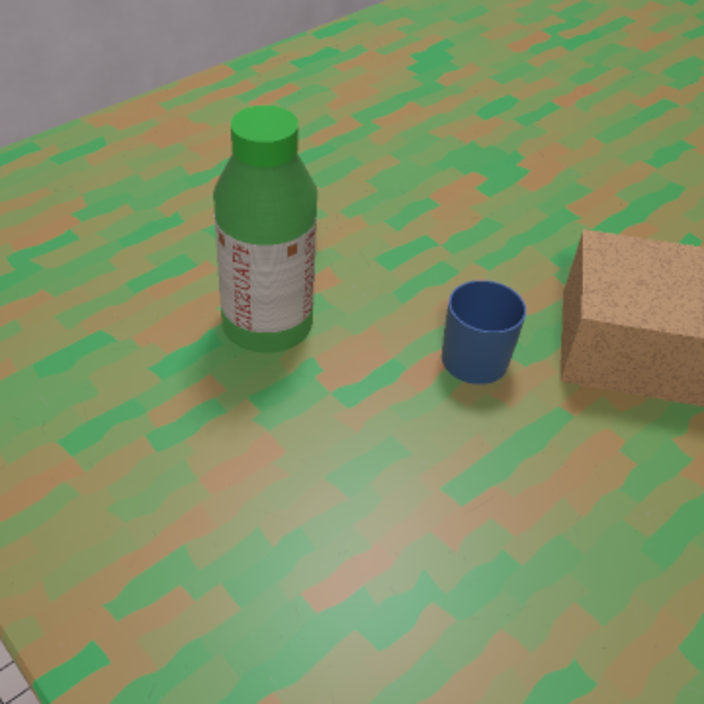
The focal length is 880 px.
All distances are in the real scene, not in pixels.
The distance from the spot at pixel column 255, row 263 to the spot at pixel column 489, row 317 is 13 centimetres.
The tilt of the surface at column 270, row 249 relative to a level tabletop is 90 degrees.
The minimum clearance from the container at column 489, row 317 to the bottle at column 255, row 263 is 7 centimetres.
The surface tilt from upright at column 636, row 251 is 90 degrees.
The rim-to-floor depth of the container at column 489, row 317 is 3 centimetres.
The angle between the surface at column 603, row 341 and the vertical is 0 degrees.
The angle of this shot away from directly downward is 44 degrees.
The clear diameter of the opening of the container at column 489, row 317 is 4 centimetres.
